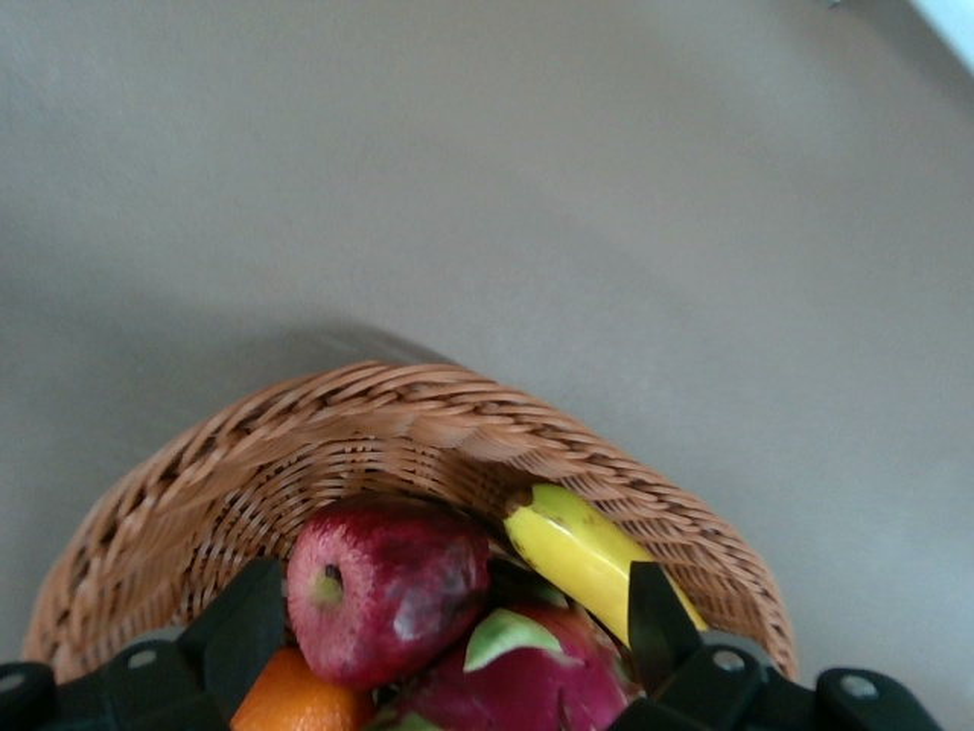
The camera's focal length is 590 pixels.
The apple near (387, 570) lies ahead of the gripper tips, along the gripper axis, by 0.047 m.
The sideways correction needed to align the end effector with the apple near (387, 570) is 0.027 m left.
